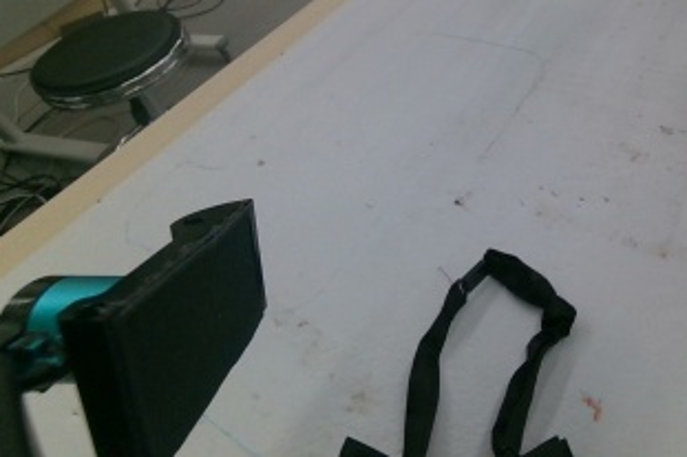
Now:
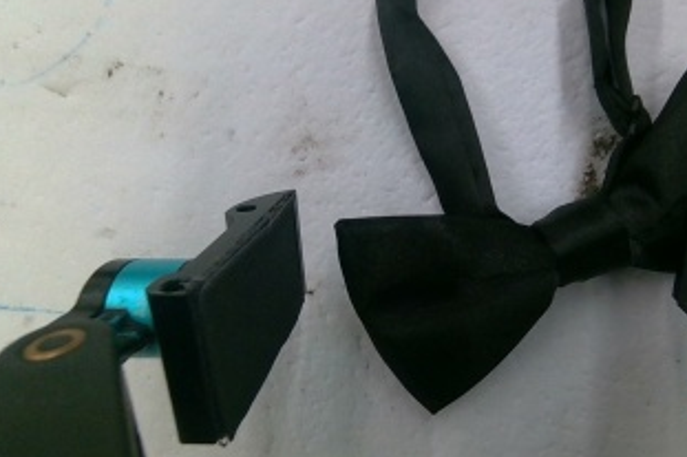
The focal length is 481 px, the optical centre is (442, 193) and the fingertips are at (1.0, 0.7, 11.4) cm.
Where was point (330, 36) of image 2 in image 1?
[396, 350]
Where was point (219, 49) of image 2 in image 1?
[349, 335]
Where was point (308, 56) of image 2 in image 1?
[382, 355]
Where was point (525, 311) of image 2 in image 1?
out of view
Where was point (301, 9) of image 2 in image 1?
[391, 332]
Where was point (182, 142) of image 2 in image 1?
[309, 370]
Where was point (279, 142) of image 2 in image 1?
[349, 390]
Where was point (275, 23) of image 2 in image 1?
[377, 333]
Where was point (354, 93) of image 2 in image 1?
[392, 382]
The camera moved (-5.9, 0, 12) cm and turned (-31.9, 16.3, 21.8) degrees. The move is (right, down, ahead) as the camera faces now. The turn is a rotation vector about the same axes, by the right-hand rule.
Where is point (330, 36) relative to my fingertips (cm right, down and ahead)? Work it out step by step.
In image 1: (396, 350)
Lens distortion: small
Without the rotation = (396, 350) rotated by (31.9, -16.3, -21.8) degrees = (267, 114)
Parallax in y = 114 - 36 = 78 px
Pixels from centre = 114 - 193 = -79 px
Depth = (focal length * move down - pixels from centre * move ahead) / parallax = (481 * 0 - (-79) * 12) / 78 = (0 - (-948)) / 78 = 948 / 78 = 12.2 cm
Right of the camera = (x - centre x) * depth / focal length = (330 - 442) * 12.2 / 481 = -2.8 cm
Down from the camera = (y - centre y) * depth / focal length = (36 - 193) * 12.2 / 481 = -4.0 cm
From the fingertips = (right, down, depth) - fingertips = (-2.8, -4.0, 12.2) - (1.0, 0.7, 11.4) = (-3.8, -4.7, 0.8) cm
Would closing now pinch that exact spot? no
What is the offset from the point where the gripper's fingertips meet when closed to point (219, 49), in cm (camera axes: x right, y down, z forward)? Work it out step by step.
In image 1: (349, 335)
Lens distortion: small
Without the rotation = (349, 335) rotated by (31.9, -16.3, -21.8) degrees = (212, 120)
Parallax in y = 120 - 49 = 71 px
Pixels from centre = 120 - 193 = -73 px
Depth = (focal length * move down - pixels from centre * move ahead) / parallax = (481 * 0 - (-73) * 12) / 71 = (0 - (-876)) / 71 = 876 / 71 = 12.3 cm
Right of the camera = (x - centre x) * depth / focal length = (219 - 442) * 12.3 / 481 = -5.7 cm
Down from the camera = (y - centre y) * depth / focal length = (49 - 193) * 12.3 / 481 = -3.7 cm
From the fingertips = (right, down, depth) - fingertips = (-5.7, -3.7, 12.3) - (1.0, 0.7, 11.4) = (-6.7, -4.4, 0.9) cm
Would closing now pinch that exact spot? no
